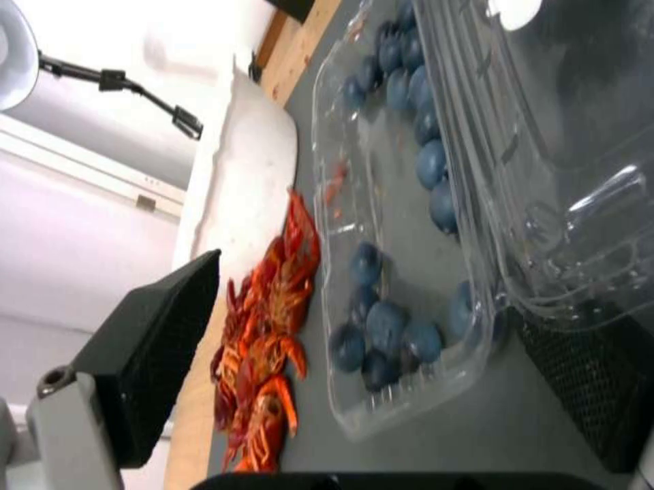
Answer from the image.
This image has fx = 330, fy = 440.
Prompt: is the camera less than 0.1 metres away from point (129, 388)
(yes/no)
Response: yes

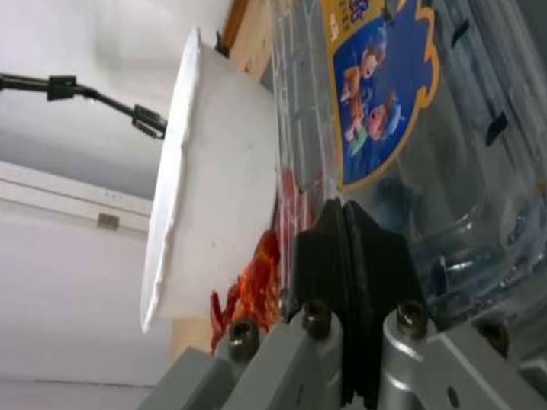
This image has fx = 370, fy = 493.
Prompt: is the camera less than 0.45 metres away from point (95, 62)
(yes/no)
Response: no

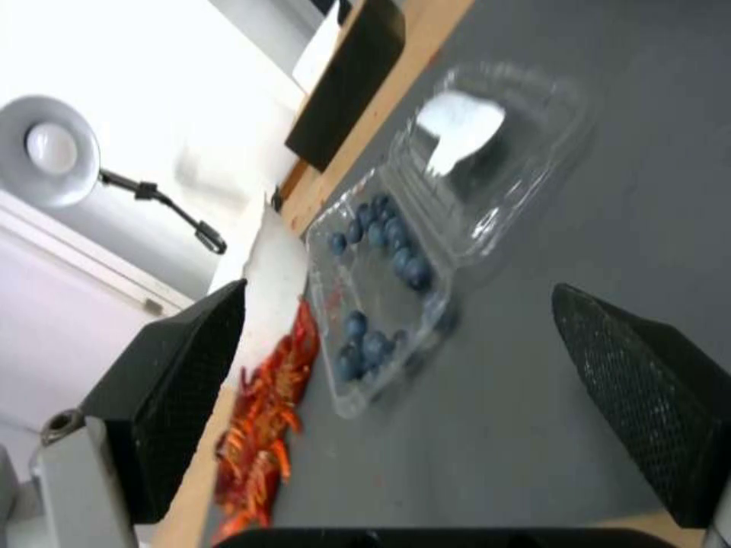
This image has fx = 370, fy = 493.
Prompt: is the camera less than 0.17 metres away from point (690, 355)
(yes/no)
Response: yes

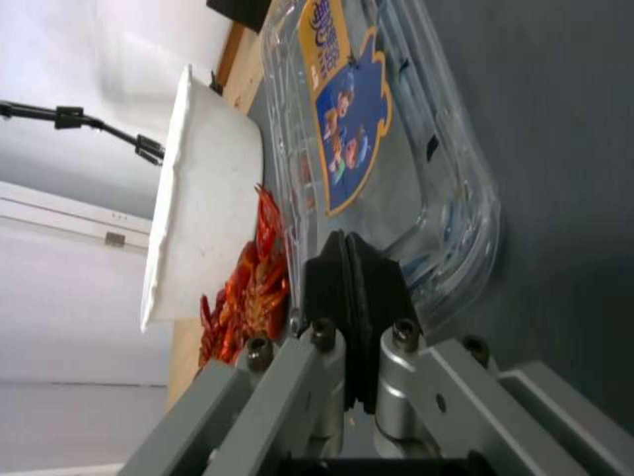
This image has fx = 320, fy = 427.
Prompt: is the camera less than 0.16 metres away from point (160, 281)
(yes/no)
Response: no

